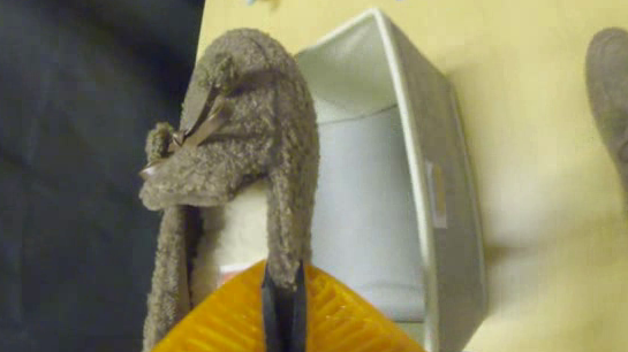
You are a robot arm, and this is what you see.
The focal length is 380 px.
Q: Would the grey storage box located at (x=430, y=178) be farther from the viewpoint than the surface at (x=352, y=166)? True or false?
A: False.
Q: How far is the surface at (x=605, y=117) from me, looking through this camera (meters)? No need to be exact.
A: 0.23
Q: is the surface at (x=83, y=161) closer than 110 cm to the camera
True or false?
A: True.
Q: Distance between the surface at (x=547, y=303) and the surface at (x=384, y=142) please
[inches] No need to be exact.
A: 10
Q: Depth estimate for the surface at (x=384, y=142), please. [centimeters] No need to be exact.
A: 36
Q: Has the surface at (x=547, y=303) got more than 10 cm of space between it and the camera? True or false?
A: True.
